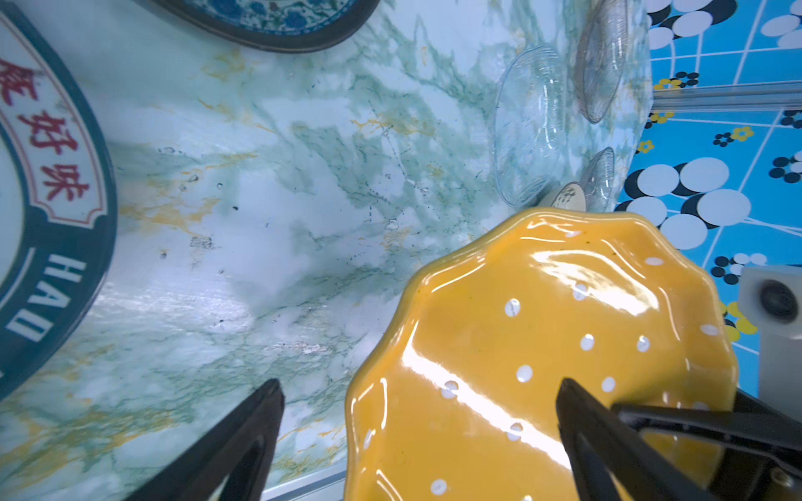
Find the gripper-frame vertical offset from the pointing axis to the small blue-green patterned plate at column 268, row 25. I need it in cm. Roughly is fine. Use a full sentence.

In the gripper's frame, the vertical correction needed to align with the small blue-green patterned plate at column 268, row 25 is 11 centimeters up.

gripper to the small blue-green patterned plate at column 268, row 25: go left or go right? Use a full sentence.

Relative to the end effector, the small blue-green patterned plate at column 268, row 25 falls on the left.

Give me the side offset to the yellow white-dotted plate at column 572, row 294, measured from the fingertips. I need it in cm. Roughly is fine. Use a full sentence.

Centering the tool tip on the yellow white-dotted plate at column 572, row 294 calls for a sideways translation of 8 centimeters right.

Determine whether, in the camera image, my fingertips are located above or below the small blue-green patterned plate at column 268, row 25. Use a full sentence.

The fingertips appear below the small blue-green patterned plate at column 268, row 25 in the camera image.

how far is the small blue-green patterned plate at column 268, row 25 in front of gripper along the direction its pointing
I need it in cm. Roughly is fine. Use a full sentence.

Counting only the direction the gripper points, the small blue-green patterned plate at column 268, row 25 is ahead of the jaw tips by 10 centimeters.

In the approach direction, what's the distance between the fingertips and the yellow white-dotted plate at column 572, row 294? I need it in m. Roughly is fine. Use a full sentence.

Depth-wise, along the approach, the yellow white-dotted plate at column 572, row 294 lies in front of the fingers by 0.05 meters.

